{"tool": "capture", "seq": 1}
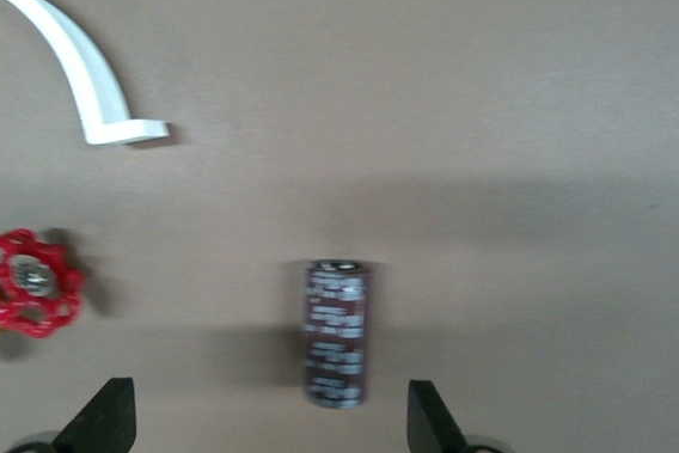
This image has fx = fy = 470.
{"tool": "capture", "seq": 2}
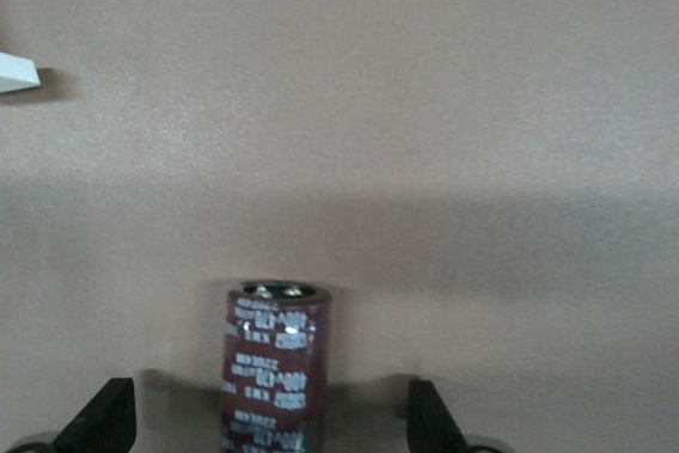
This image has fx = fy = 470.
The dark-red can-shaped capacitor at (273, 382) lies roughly 48 millimeters from the fingertips.
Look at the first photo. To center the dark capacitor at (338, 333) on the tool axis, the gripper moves 26 millimeters right and 15 millimeters up.
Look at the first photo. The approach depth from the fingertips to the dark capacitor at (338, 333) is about 34 millimeters.
